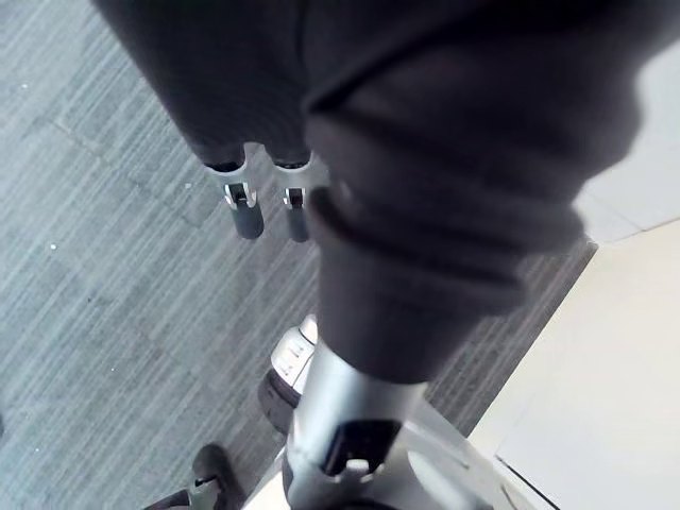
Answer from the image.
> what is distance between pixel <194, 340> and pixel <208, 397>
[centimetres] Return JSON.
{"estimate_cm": 10.1}
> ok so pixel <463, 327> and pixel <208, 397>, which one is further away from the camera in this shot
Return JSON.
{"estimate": "pixel <208, 397>"}
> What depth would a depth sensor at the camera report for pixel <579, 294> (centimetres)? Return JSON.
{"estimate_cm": 52.3}
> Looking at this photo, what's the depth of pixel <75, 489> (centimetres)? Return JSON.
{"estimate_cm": 53.8}
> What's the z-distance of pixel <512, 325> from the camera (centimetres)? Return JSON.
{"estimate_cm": 55.8}
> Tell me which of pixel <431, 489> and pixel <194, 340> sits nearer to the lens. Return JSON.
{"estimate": "pixel <431, 489>"}
